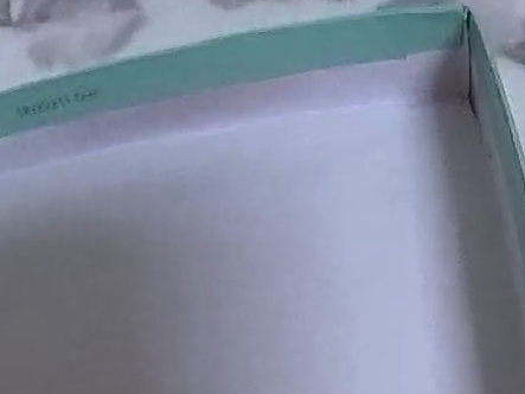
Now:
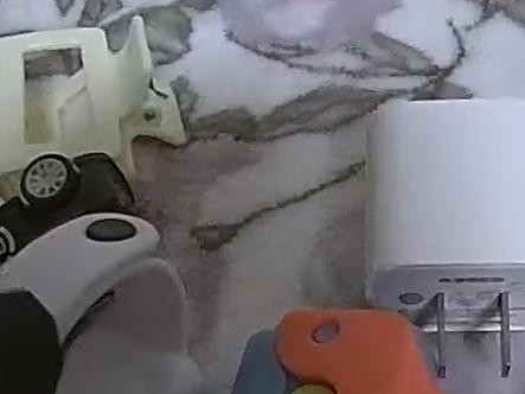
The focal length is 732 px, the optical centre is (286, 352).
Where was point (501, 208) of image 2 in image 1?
out of view
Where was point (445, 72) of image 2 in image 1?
out of view
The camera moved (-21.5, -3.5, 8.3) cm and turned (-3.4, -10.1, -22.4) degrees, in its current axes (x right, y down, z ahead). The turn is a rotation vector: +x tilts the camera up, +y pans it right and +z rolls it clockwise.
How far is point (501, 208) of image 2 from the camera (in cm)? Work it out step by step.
Match in image 1: out of view, so can't triangulate
Estimated depth ≈ 13.3 cm
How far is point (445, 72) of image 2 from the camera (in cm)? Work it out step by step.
Match in image 1: out of view, so can't triangulate
Estimated depth ≈ 18.3 cm
